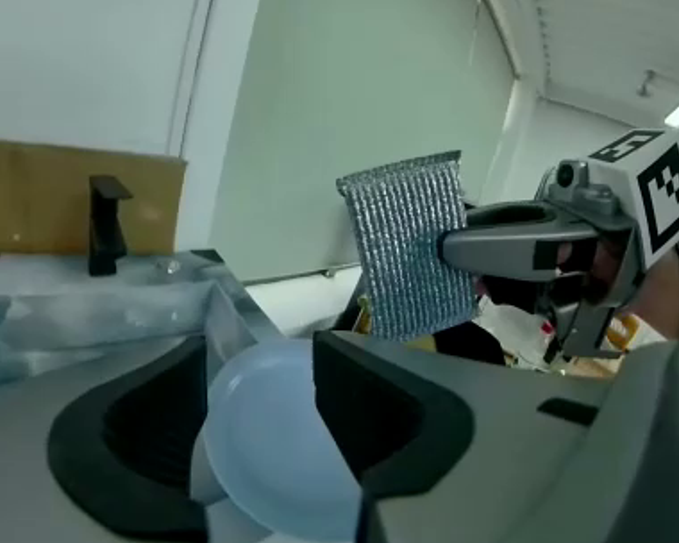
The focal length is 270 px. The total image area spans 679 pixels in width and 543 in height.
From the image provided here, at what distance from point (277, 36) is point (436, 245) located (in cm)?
84.1

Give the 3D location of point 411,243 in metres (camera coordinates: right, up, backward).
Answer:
(0.052, 0.019, -0.201)

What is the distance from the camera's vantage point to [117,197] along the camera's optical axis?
27.6cm

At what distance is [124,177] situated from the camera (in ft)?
1.203

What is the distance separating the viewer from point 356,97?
3.295 ft

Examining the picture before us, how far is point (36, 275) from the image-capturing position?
10.35 inches

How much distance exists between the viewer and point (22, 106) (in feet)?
0.591

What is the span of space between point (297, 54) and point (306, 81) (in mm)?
101

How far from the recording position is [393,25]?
37.66 inches

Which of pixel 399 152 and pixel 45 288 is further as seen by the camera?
pixel 399 152

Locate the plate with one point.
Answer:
[277, 461]

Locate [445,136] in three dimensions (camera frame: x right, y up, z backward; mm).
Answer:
(798, 901, -1794)

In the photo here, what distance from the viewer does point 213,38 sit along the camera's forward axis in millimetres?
350

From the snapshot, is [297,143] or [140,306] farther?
[297,143]

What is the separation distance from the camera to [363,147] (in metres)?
1.197

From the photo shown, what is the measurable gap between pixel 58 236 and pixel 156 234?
0.654 feet

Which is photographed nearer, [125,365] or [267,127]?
[125,365]

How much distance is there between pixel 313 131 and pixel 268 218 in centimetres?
38.2
